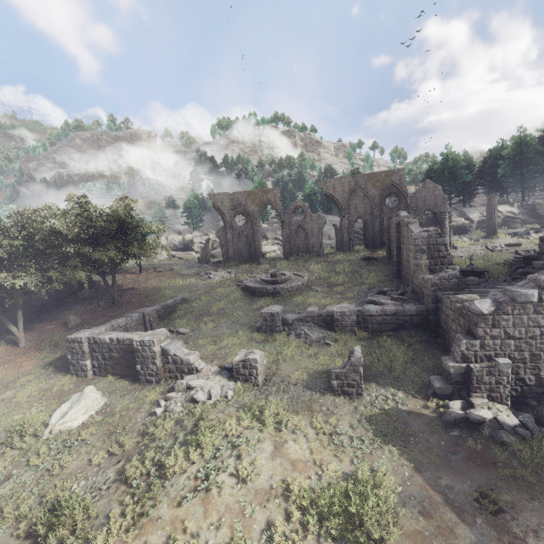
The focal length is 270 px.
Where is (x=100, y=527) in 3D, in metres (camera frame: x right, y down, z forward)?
(-4.58, 6.83, 7.27)

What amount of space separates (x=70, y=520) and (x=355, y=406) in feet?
32.5

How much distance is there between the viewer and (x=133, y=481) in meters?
8.38

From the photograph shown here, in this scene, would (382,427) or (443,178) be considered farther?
(443,178)

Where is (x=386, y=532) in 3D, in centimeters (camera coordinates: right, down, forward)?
(301, 686, 716)

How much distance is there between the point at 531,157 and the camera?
44438 millimetres

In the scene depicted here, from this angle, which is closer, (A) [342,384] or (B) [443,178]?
(A) [342,384]

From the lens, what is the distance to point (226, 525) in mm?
7121

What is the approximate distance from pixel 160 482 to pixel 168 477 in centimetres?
29

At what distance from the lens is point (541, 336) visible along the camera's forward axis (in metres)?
10.1

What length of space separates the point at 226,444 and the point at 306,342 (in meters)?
7.91

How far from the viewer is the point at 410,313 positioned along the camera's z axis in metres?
15.7

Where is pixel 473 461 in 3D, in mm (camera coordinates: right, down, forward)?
(6478, 6095, 8766)

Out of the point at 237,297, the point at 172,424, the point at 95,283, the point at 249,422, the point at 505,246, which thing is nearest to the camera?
the point at 249,422

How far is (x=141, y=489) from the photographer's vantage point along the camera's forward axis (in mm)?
8102

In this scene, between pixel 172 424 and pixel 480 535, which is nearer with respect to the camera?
pixel 480 535

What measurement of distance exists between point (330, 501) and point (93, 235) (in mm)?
23806

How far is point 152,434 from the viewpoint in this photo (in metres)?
10.6

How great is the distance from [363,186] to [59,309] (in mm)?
35904

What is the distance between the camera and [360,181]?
114 ft

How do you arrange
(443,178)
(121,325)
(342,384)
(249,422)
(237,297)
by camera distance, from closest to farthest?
(249,422) < (342,384) < (121,325) < (237,297) < (443,178)

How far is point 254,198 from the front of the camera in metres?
36.9

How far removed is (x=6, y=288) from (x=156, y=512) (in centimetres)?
1954
